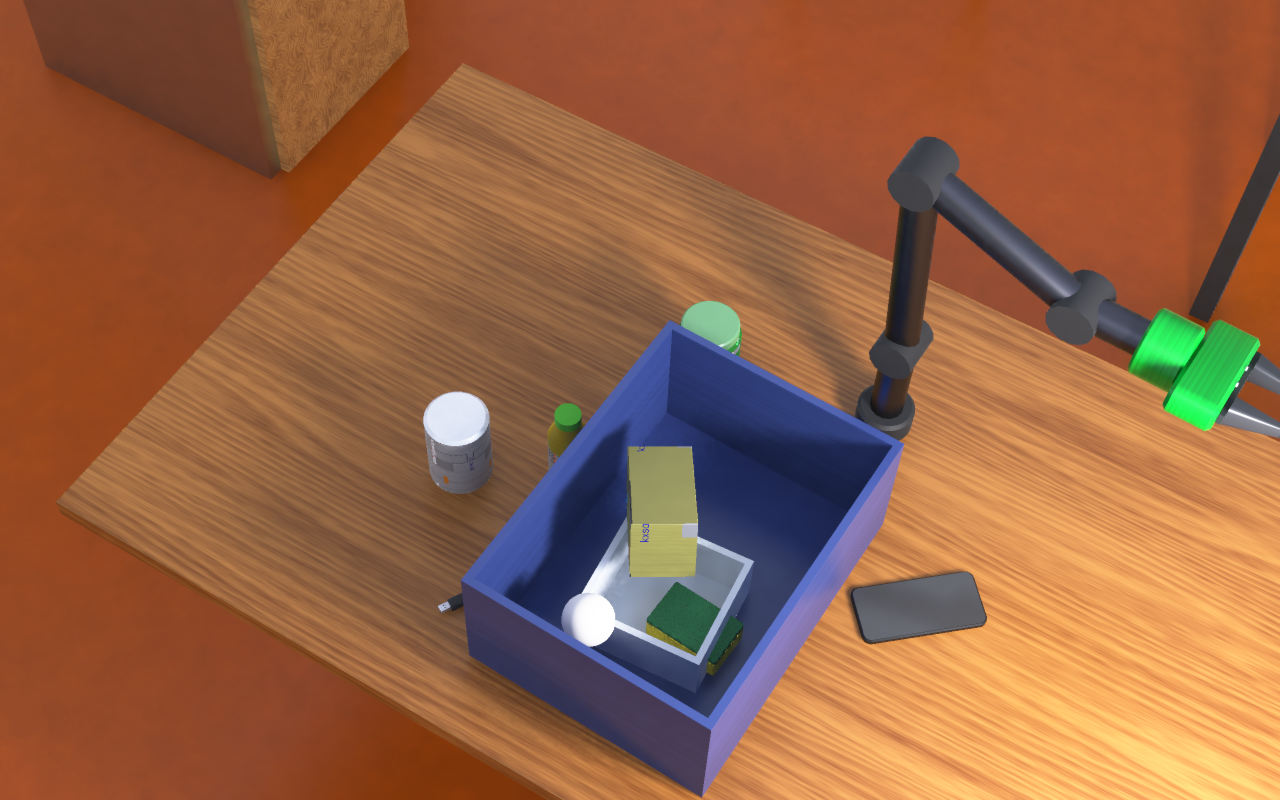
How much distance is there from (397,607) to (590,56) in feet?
5.586

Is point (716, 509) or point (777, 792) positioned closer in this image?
point (777, 792)

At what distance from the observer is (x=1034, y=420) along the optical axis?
218.4 cm

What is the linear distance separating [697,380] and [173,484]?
620 mm

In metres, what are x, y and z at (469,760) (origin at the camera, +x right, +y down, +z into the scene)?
(-0.249, 0.526, 2.643)

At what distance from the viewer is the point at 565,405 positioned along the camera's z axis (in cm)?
201.7

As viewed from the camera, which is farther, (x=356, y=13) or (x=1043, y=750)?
(x=356, y=13)

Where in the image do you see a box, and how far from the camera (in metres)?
[661, 511], 1.899 metres

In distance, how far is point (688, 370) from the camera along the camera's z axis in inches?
81.82

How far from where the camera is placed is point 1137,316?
181.3 cm

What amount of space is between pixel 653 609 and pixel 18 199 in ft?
5.735

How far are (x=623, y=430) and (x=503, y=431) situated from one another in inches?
6.86

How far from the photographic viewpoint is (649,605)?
2.022 metres

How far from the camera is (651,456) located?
6.448 feet

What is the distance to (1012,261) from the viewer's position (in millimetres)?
1820

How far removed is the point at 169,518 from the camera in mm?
2076

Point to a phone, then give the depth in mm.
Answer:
[918, 607], 2026 mm

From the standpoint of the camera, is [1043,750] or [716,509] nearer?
[1043,750]

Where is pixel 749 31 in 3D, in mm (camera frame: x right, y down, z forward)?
(212, -714, 3511)
